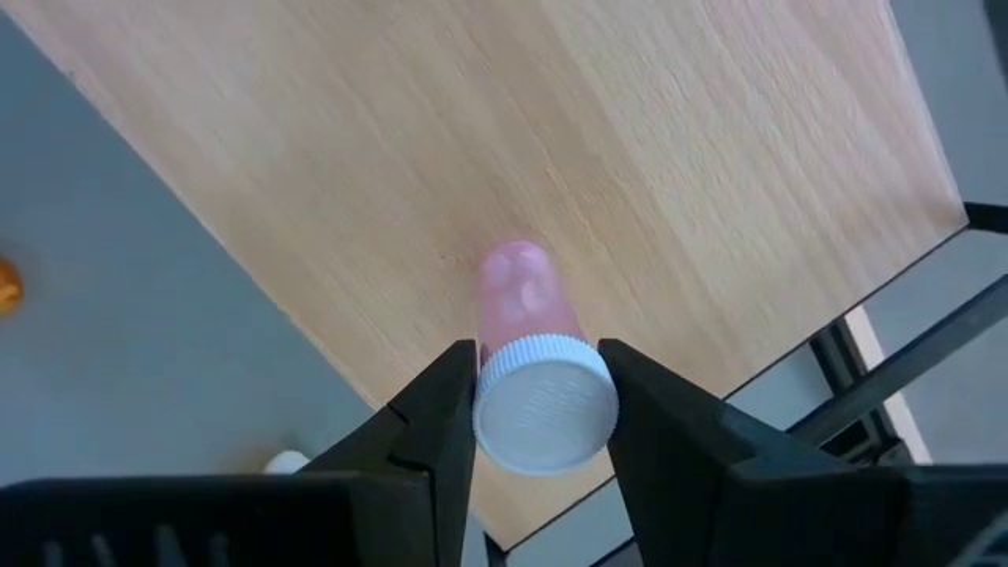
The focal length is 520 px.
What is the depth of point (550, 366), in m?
0.083
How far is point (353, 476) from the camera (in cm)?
3.7
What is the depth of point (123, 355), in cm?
29.0
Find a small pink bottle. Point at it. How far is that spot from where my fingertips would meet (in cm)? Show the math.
Where the fingertips would meet: at (551, 369), depth ≈ 10.9 cm
Small pink bottle: at (547, 403), depth ≈ 8.7 cm
Ahead = object depth - fingertip depth = 8.7 - 10.9 = -2.2 cm
Right of the fingertips ≈ -0.3 cm
Down from the fingertips ≈ 0.2 cm
Straight-line distance = √(ahead² + right² + down²) = √((-2.2)² + (-0.3)² + 0.2²) = 2.2 cm
